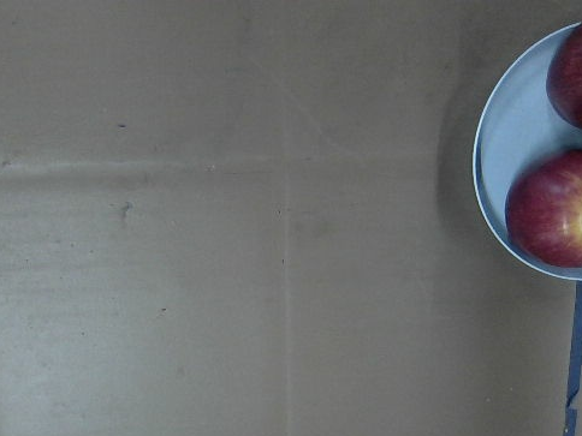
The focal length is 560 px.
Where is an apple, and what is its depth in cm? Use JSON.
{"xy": [568, 203], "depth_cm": 35.5}
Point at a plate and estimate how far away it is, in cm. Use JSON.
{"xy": [522, 131], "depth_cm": 40.4}
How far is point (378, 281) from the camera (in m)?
0.433
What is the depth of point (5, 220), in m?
0.421
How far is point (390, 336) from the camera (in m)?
0.441
